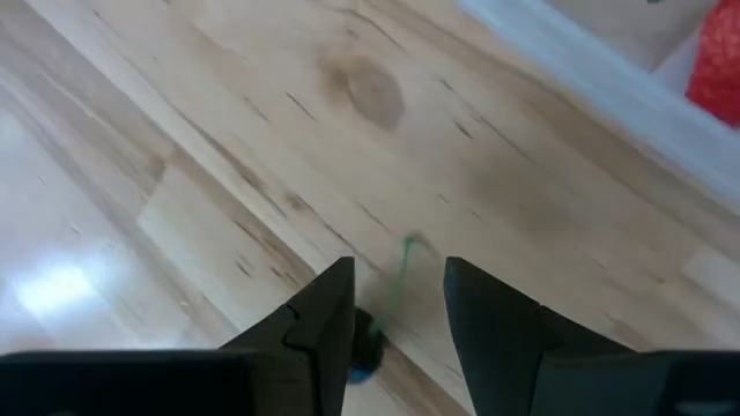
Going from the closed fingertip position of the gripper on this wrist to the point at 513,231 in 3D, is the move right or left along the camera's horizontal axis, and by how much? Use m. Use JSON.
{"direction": "right", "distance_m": 0.035}

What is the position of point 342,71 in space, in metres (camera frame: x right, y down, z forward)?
(-0.011, -0.051, 0.136)

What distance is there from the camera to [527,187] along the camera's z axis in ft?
0.389

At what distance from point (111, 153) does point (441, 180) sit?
155 mm

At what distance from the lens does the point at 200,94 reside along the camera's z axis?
156 millimetres

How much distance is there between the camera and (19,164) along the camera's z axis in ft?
0.644

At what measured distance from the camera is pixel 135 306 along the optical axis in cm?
17.5

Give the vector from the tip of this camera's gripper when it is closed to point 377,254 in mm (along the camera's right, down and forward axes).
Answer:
(-8, -3, 26)

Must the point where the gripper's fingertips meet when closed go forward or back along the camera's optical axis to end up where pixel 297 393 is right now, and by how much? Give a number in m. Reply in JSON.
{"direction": "back", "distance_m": 0.061}

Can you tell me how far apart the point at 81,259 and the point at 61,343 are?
0.048 metres

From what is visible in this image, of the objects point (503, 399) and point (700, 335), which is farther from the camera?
point (700, 335)

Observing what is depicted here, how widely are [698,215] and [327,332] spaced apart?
10.9 cm

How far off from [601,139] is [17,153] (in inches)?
10.64

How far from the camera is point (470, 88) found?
0.401 feet

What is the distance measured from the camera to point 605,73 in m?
0.110

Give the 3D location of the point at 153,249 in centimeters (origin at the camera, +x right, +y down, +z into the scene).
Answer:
(-10.0, 1.7, 17.0)

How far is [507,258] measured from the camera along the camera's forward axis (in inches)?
4.78

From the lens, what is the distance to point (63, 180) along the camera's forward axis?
18.6cm

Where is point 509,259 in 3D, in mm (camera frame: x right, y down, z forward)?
(44, 16, 121)

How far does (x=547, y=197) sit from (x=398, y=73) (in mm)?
64

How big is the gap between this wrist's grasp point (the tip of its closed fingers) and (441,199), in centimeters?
3.2

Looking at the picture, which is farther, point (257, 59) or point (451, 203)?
point (257, 59)

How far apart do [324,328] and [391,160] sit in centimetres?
7.9

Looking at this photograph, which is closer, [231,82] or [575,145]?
[575,145]

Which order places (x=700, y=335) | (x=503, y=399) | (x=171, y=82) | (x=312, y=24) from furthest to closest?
(x=171, y=82) → (x=312, y=24) → (x=700, y=335) → (x=503, y=399)

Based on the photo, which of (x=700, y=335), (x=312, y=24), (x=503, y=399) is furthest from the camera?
(x=312, y=24)

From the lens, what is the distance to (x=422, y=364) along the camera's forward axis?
0.434 ft
